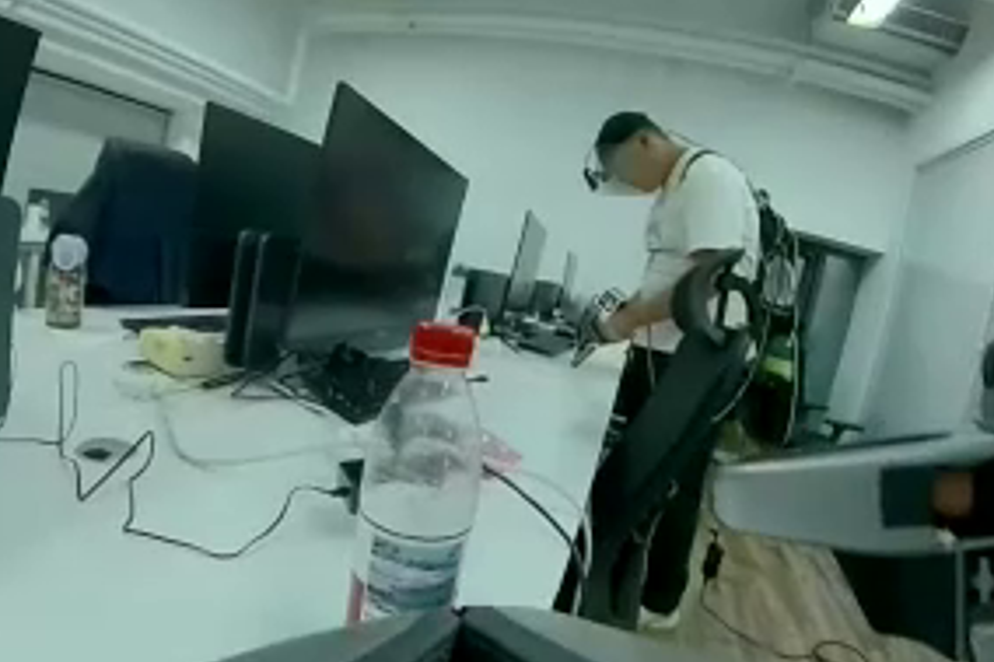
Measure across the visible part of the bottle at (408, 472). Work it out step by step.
True size ≈ 5.7 cm
Endpoints: (365, 467), (476, 482)
Size in the image = √((476 − 365)² + (482 − 467)²) = 112 px
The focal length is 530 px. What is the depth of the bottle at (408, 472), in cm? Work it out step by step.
Distance from the camera = focal length × true size ÷ size in the image = 530 × 5.7 ÷ 112 = 27.0 cm
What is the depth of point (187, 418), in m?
0.657
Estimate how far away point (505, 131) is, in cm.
368.0
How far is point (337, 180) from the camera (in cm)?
69.4
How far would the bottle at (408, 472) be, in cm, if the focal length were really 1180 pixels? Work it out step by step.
Distance from the camera = focal length × true size ÷ size in the image = 1180 × 5.7 ÷ 112 = 60.1 cm
